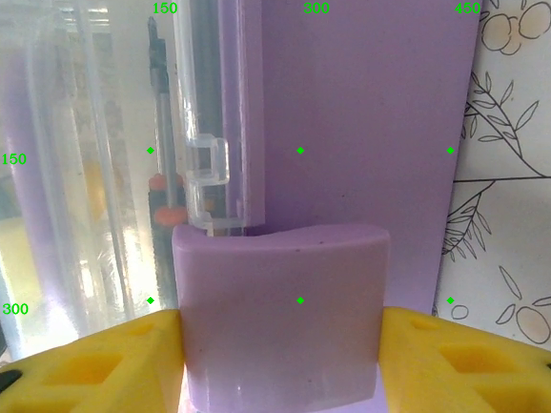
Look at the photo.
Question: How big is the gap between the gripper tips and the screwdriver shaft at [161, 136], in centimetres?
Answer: 5.6 cm

